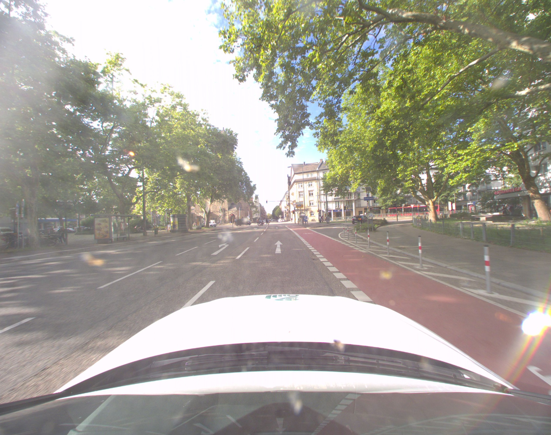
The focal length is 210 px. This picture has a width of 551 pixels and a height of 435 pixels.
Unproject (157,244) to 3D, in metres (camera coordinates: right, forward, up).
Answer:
(-9.39, 15.89, -2.17)

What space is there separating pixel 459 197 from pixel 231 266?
81278 millimetres

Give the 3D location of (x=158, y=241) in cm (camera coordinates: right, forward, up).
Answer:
(-1132, 1932, -236)

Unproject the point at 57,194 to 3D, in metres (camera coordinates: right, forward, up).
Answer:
(-25.61, 23.76, 2.54)

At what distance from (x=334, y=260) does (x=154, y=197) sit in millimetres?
41779

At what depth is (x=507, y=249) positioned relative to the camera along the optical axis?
7.36 metres

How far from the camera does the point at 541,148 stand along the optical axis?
24.0 metres

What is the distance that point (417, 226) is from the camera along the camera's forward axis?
64.9 feet

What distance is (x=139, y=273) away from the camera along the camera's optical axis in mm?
6138

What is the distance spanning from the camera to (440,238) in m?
11.4

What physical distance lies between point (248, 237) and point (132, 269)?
11219 millimetres

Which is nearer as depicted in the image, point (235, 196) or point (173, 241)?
point (173, 241)

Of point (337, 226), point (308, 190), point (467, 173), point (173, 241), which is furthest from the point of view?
point (308, 190)

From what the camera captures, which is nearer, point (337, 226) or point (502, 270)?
point (502, 270)

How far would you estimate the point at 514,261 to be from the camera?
229 inches

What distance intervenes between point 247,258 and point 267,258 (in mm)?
831

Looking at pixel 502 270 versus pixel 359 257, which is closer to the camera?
pixel 502 270

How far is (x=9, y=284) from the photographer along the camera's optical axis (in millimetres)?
5387

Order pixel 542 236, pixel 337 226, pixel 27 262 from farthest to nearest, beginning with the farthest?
pixel 337 226
pixel 27 262
pixel 542 236

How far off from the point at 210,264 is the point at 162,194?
35.3 meters

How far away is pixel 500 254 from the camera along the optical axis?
6890 mm

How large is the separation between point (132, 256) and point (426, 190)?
3083 cm

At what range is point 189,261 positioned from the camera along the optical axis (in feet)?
25.3
